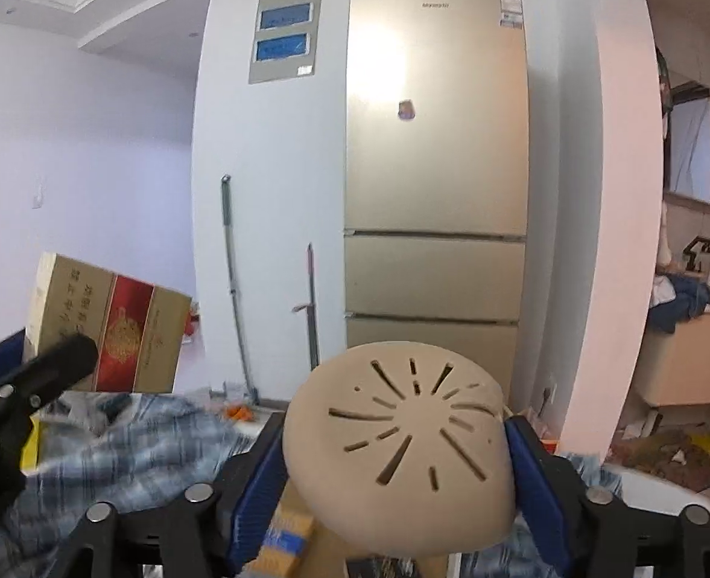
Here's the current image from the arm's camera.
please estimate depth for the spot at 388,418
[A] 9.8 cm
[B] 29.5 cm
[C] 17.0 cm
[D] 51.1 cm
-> A
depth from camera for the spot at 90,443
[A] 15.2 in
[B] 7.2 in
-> A
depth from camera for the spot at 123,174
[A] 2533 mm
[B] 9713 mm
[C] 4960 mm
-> A
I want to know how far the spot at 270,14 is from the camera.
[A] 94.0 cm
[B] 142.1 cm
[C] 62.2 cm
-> B
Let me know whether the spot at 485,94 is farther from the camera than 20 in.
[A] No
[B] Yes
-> B
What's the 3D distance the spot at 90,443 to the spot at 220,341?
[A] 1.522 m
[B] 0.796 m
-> A
